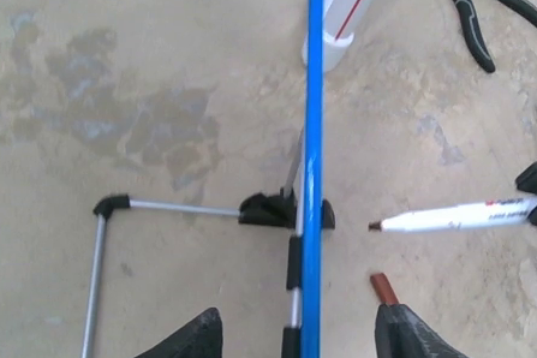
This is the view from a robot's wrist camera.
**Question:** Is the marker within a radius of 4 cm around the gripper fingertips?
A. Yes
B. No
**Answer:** B

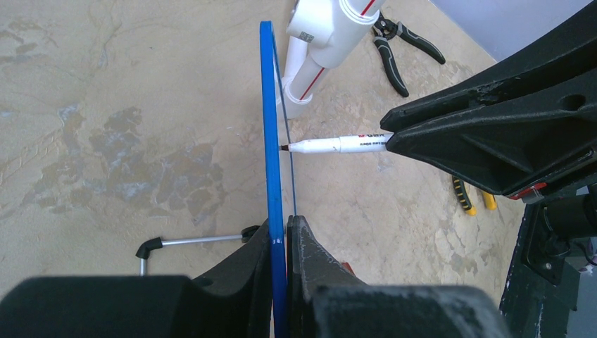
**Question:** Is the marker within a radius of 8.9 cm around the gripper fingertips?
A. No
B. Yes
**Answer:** B

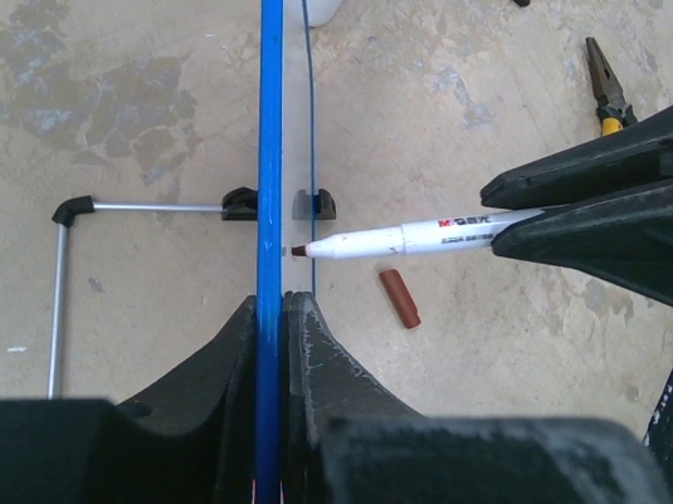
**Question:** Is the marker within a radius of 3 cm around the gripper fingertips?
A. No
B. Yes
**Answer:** A

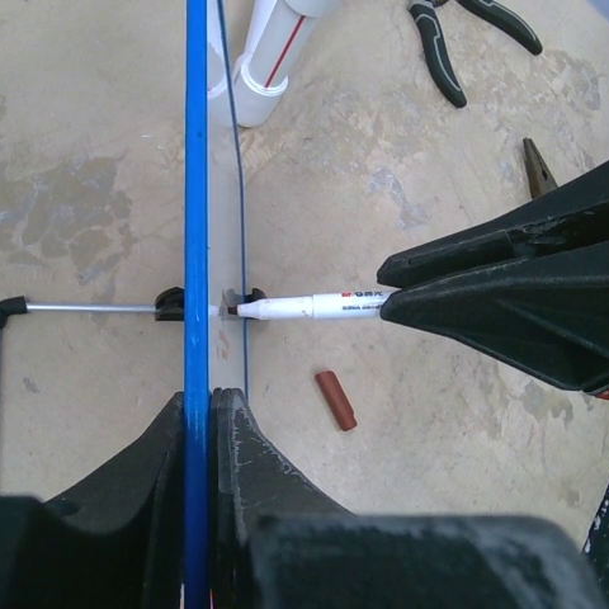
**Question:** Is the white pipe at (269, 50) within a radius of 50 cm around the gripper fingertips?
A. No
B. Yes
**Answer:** B

